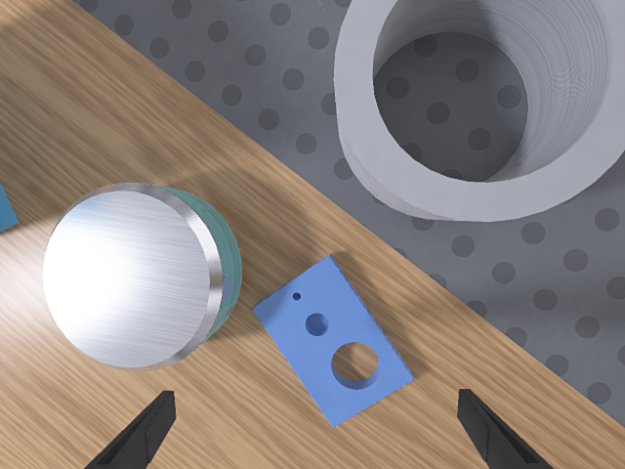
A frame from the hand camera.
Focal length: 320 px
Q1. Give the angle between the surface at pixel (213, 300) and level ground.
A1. 44°

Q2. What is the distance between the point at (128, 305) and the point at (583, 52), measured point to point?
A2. 20.2cm

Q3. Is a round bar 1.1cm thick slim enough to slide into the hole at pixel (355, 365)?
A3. Yes

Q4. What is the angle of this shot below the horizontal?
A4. 83°

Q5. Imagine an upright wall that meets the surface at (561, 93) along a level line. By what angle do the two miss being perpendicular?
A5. 90°

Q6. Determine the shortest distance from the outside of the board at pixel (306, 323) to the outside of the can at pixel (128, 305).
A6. 0.9cm

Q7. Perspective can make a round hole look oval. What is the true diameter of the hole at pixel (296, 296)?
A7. 0.4cm

